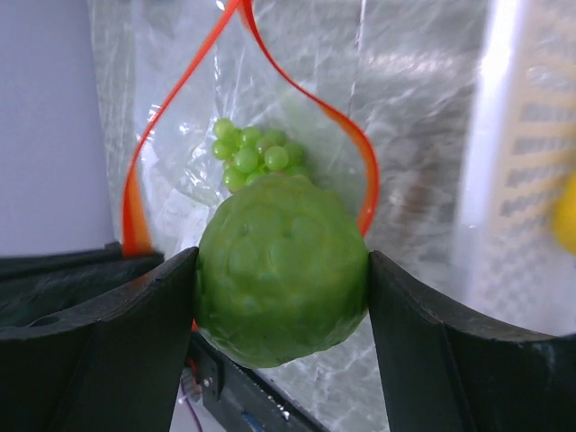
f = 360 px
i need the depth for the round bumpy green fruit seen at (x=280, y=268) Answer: 11.1 cm
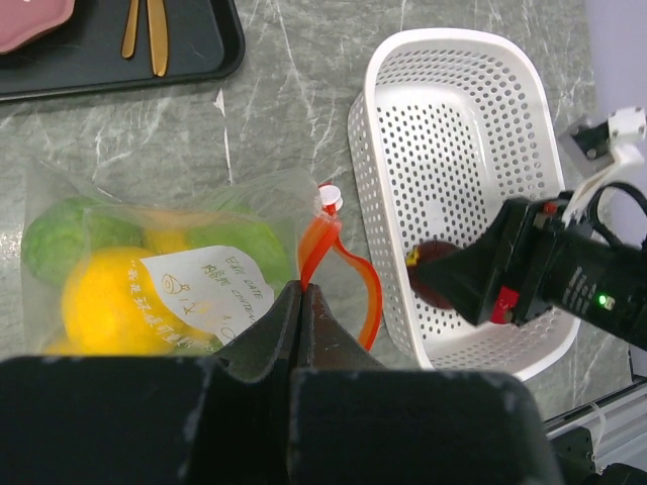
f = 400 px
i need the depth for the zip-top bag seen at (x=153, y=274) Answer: 24.6 cm
